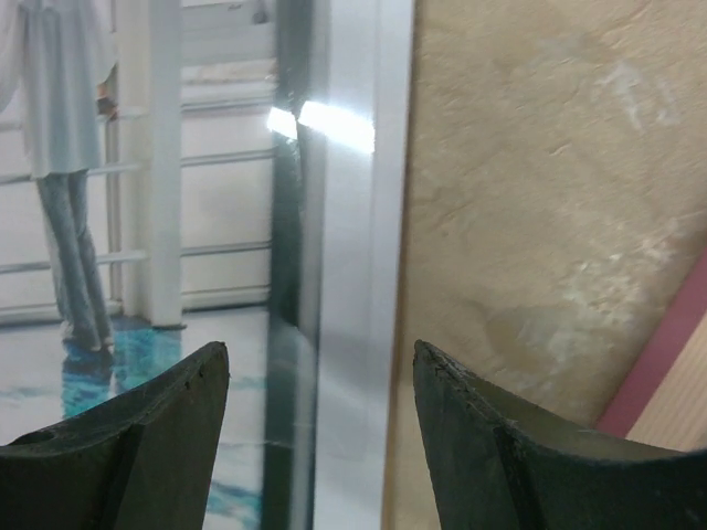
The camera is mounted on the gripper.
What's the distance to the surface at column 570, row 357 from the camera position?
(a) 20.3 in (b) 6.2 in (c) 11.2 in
b

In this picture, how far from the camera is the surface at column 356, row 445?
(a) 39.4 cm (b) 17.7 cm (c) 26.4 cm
b

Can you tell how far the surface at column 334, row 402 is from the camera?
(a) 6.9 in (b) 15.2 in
a

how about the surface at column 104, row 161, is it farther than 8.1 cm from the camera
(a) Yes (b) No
a

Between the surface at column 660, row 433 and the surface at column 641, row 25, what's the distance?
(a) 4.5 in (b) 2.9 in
a

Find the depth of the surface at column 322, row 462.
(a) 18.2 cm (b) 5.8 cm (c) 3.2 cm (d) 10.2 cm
a

